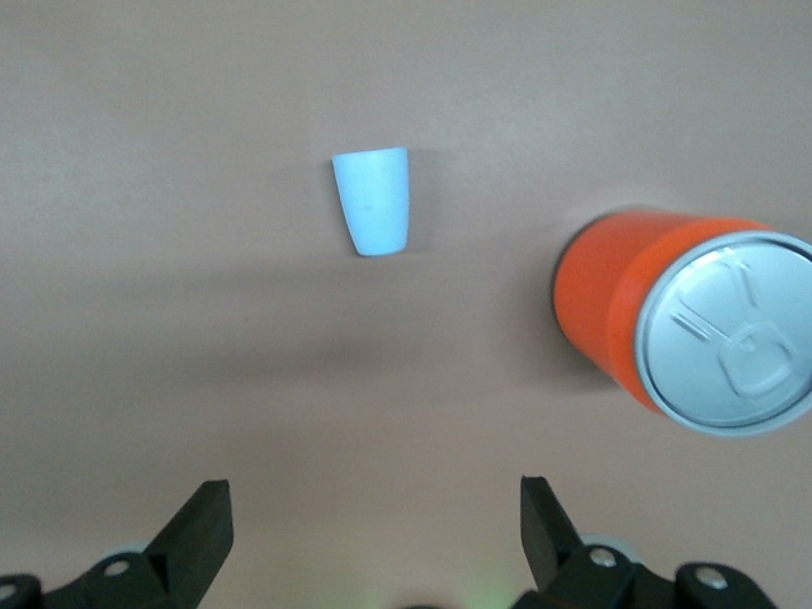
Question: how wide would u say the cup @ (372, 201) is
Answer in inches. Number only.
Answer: 2.7

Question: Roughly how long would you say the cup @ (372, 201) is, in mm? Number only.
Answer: 105

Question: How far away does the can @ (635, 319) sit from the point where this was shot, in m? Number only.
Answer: 0.384

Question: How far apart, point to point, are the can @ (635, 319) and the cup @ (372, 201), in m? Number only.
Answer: 0.261

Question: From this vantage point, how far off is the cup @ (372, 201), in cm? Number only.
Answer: 48.3

